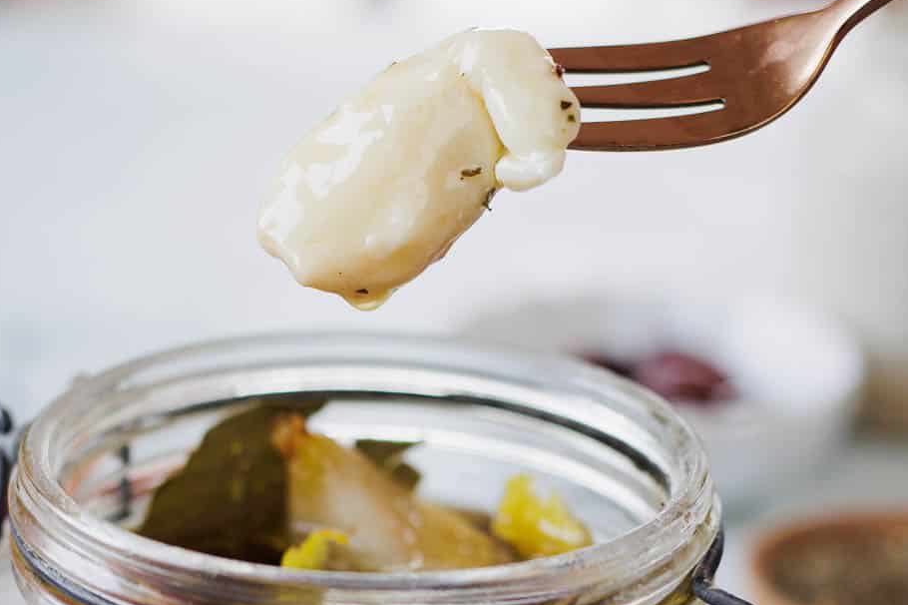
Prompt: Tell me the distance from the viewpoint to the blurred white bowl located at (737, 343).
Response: 666 millimeters

